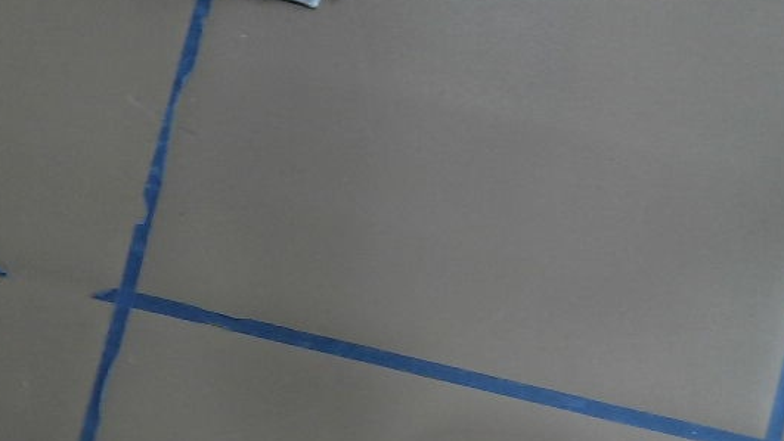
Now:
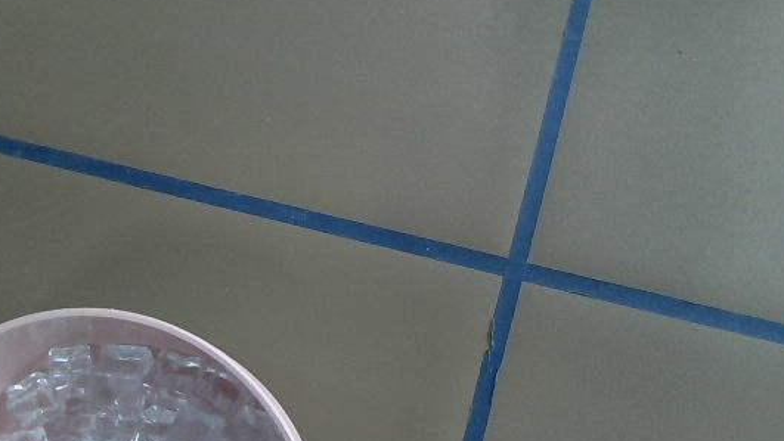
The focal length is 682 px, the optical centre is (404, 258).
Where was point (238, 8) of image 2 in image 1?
[510, 205]
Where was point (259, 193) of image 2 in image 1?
[539, 383]
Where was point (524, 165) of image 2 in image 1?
[778, 357]
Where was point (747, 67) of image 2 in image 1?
out of view
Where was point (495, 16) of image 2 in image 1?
[750, 219]
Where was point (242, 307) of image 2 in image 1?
out of view
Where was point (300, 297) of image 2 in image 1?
out of view
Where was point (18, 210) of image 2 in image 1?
[308, 398]
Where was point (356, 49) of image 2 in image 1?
[624, 248]
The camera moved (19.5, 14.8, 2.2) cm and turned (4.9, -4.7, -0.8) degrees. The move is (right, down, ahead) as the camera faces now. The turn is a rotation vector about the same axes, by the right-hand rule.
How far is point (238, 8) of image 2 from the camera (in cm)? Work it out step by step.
Match in image 1: (510, 205)
Lens distortion: small
With the camera's turn undone = (510, 205) rotated by (-4.9, 4.7, 0.8) degrees = (568, 265)
Parallax in x = 568 − 238 = 330 px
Pixels from centre = 568 − 404 = 164 px
Depth = (focal length × move right − pixels from centre × move ahead) / parallax = (682 × 19.5 − 164 × 2.2) / 330 = (13299 − 360.8) / 330 = 12938.2 / 330 = 39.2 cm
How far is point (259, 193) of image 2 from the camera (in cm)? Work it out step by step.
Match in image 1: (539, 383)
Lens distortion: small
With the camera's turn undone = (539, 383) rotated by (-4.9, 4.7, 0.8) degrees = (599, 450)
Parallax in x = 599 − 259 = 340 px
Pixels from centre = 599 − 404 = 195 px
Depth = (focal length × move right − pixels from centre × move ahead) / parallax = (682 × 19.5 − 195 × 2.2) / 340 = (13299 − 429) / 340 = 12870 / 340 = 37.9 cm
